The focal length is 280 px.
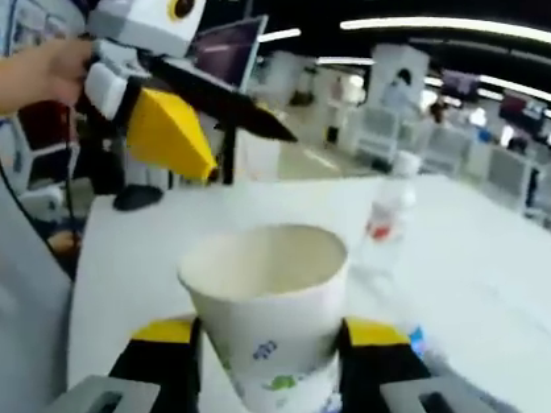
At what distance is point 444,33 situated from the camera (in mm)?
3732

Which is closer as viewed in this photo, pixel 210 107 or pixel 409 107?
pixel 210 107

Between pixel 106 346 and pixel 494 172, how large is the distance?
2.329 meters

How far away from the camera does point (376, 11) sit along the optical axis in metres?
3.645

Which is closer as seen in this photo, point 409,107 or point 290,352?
point 290,352

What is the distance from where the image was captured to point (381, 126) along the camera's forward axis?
9.101 ft

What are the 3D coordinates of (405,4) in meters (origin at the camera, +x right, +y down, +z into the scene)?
(2.053, -3.084, 3.152)

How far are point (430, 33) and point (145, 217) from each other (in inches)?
225.02

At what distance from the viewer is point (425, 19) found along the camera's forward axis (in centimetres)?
303.3

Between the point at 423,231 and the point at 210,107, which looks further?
the point at 423,231

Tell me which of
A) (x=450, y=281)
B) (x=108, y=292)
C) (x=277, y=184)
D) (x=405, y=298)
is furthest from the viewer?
(x=277, y=184)

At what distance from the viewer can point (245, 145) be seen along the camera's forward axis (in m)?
2.006

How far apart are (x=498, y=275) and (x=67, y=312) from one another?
672 millimetres

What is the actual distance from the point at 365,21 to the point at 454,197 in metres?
4.642

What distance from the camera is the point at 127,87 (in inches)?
4.16

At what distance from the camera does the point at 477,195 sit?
0.830 metres

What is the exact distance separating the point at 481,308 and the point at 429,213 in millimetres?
344

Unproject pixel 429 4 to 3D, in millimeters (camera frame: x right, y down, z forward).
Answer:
(2274, -2885, 2814)

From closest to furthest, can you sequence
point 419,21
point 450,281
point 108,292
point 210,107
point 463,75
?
point 210,107 < point 108,292 < point 450,281 < point 463,75 < point 419,21

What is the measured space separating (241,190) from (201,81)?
1.350 ft

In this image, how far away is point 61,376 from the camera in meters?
0.172

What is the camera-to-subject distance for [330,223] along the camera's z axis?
51.5 cm

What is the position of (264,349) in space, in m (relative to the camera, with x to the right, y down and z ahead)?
(-0.003, 0.047, 0.084)
